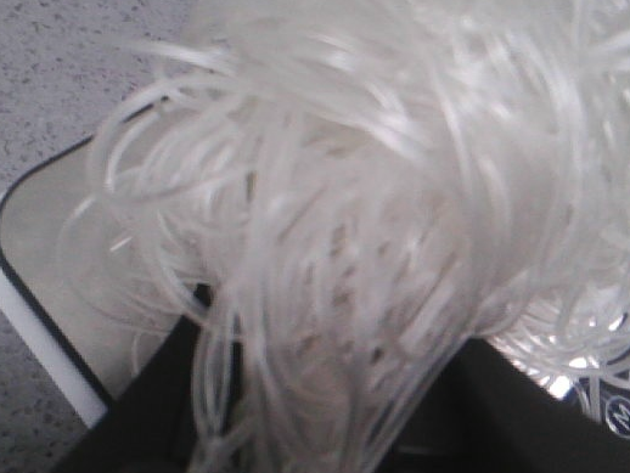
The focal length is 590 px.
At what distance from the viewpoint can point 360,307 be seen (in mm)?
94

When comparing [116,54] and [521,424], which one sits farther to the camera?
[116,54]

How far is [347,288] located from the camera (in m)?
0.095

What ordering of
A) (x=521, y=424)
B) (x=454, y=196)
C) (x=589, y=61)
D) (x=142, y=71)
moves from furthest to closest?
(x=142, y=71) > (x=589, y=61) > (x=454, y=196) > (x=521, y=424)

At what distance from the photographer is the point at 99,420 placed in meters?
0.079

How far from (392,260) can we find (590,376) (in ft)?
0.366

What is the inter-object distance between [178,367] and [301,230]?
0.092ft

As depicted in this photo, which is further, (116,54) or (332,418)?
(116,54)

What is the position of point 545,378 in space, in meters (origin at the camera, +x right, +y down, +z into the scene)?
(0.060, 0.037, 0.160)

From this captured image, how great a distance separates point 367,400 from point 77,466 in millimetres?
40

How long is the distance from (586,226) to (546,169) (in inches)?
0.73

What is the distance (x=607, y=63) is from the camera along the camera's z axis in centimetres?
12.8

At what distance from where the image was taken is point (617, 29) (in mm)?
135

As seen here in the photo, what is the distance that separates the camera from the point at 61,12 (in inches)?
9.19

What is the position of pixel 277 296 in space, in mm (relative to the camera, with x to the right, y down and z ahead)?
(-6, 9, 94)

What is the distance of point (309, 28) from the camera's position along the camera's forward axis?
11.6 centimetres

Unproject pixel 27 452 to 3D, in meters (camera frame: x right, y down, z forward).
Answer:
(-0.076, 0.057, 0.164)

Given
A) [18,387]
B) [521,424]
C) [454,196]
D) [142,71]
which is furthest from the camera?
[142,71]

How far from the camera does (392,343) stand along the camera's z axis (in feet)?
0.307

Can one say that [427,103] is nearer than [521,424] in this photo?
No

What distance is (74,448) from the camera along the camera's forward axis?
74mm

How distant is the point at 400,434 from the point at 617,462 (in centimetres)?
3.0

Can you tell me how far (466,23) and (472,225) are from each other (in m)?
0.042
